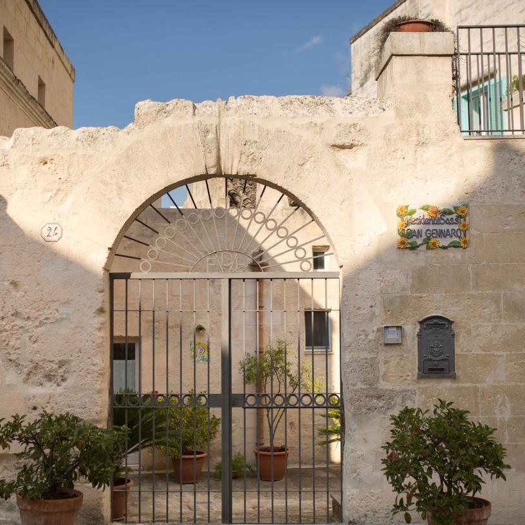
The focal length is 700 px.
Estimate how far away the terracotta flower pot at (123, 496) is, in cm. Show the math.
Opposite edges: (123, 476), (115, 521)
Actual size ≈ 39.4 cm
Size in the image = √((123 - 115)² + (521 - 476)²) = 46 px
Depth = focal length · actual size / size in the image = 700 · 39.4 / 46 = 599.6 cm
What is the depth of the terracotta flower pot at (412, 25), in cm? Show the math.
Opposite edges: (396, 26), (433, 26)
Actual size ≈ 30.4 cm
Size in the image = 433 - 396 = 37 px
Depth = focal length · actual size / size in the image = 700 · 30.4 / 37 = 575.1 cm
